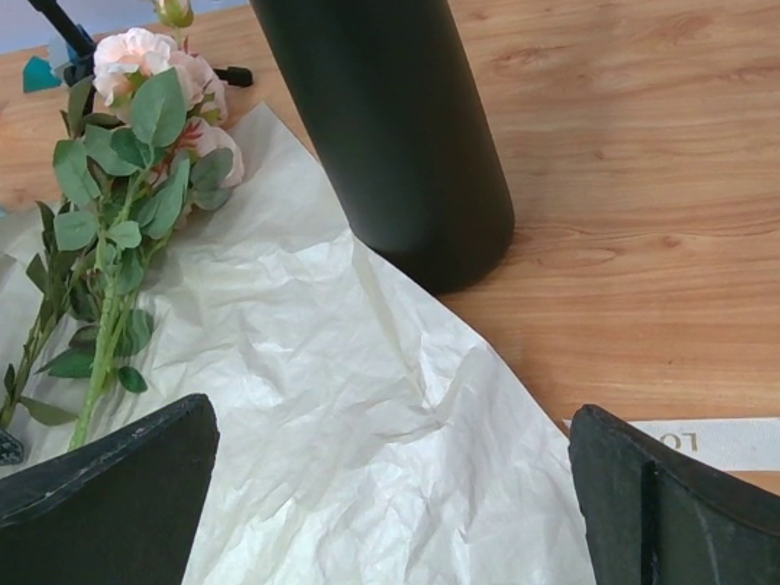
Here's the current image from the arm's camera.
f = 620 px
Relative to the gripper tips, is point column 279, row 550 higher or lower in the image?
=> lower
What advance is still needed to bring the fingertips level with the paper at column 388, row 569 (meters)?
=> 0.019
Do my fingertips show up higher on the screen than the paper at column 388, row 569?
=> yes
